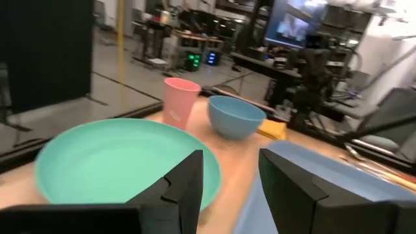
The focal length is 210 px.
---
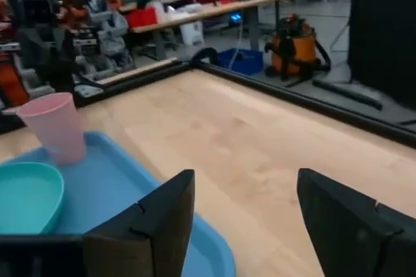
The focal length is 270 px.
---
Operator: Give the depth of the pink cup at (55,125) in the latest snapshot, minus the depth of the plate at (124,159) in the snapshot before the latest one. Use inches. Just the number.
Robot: 3.0
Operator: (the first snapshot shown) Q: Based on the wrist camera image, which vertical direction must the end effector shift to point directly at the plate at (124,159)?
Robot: down
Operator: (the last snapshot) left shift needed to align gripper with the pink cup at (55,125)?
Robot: yes
